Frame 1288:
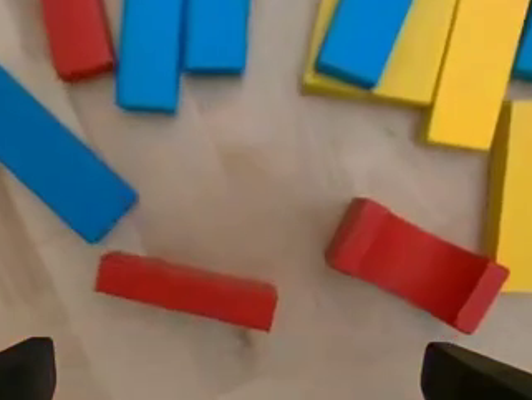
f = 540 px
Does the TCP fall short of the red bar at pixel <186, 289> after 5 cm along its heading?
Yes.
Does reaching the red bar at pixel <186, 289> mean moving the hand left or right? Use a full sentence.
With the gripper as reference, the red bar at pixel <186, 289> sits to the left.
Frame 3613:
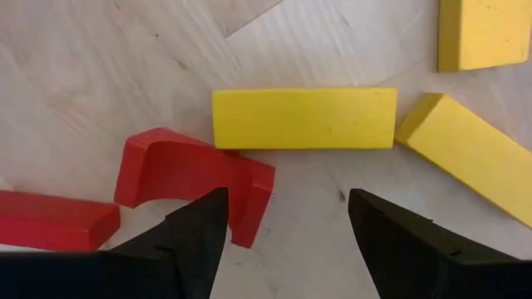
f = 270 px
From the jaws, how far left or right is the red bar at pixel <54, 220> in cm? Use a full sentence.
Measured sideways from the fingers, the position of the red bar at pixel <54, 220> is 10.9 cm left.
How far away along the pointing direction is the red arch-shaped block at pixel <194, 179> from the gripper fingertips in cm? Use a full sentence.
Moving straight along its axis, the tool tip reaches the level of the red arch-shaped block at pixel <194, 179> after 1.3 cm.
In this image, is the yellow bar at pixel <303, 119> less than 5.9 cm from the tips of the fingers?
Yes.
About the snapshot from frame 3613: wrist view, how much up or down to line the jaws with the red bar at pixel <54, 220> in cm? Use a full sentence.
The gripper-frame vertical offset from the gripper line to the red bar at pixel <54, 220> comes out to 1.7 cm down.
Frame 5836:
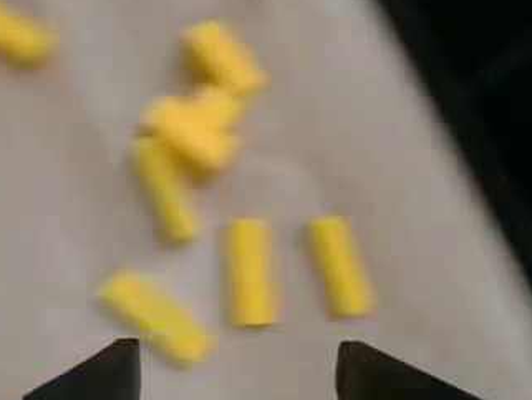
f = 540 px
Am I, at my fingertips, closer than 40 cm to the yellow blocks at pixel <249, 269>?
Yes.
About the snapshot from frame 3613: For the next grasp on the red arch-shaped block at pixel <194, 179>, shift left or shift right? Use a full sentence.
Measured against the claw, the red arch-shaped block at pixel <194, 179> lies left.
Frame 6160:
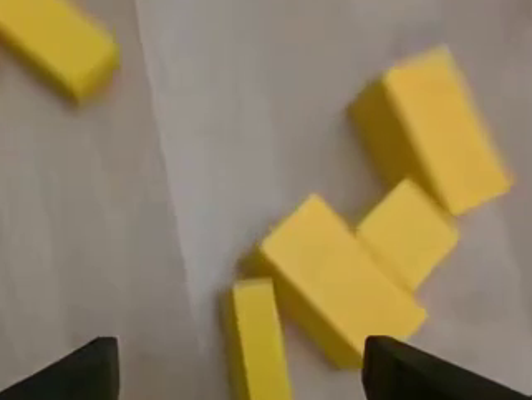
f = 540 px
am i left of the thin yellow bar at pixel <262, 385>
Yes.
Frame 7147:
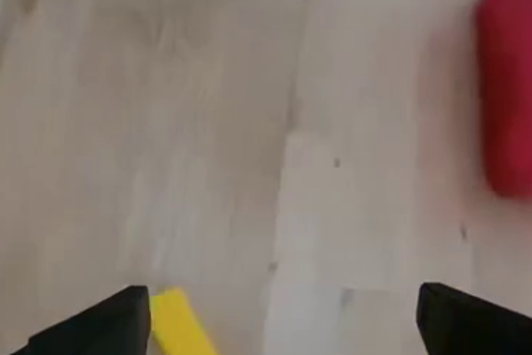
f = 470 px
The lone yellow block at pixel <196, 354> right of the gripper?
No.
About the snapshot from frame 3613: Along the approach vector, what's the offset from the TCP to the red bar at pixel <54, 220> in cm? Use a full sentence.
The red bar at pixel <54, 220> lies ahead of the gripper tips, along the gripper axis, by 0.7 cm.
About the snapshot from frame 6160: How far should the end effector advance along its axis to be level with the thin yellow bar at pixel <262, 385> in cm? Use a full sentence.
Projected onto the approach axis, the distance from the fingertips to the thin yellow bar at pixel <262, 385> comes to 6.1 cm.
